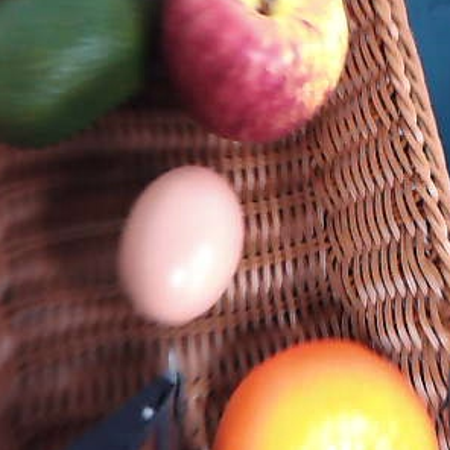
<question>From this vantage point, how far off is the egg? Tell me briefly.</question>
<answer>About 9.6 inches from the camera.</answer>
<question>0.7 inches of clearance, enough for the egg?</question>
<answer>No</answer>
